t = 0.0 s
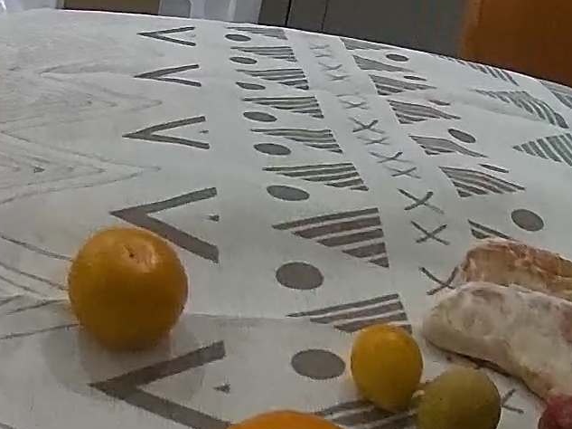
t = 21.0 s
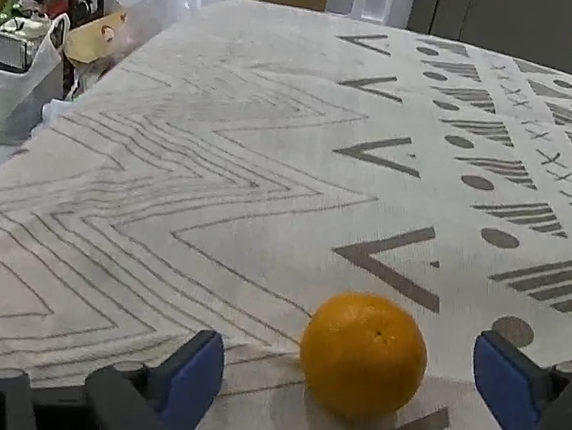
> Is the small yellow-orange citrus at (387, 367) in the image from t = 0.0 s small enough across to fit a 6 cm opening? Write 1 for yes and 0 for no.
1
